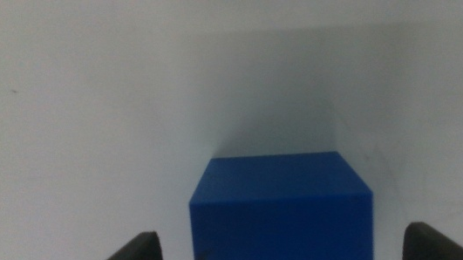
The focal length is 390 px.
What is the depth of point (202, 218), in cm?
10.5
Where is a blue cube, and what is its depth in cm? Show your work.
Position in the image: (282, 201)
Edges: (192, 234), (373, 232)
Size in pixels = √((373 − 192)² + (234 − 232)²) = 181 px
Real size ≈ 5.0 cm
Depth = focal length × real size / size in pixels = 390 × 5.0 / 181 = 10.8 cm
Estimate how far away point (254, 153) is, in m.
0.15
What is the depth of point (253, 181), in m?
0.12
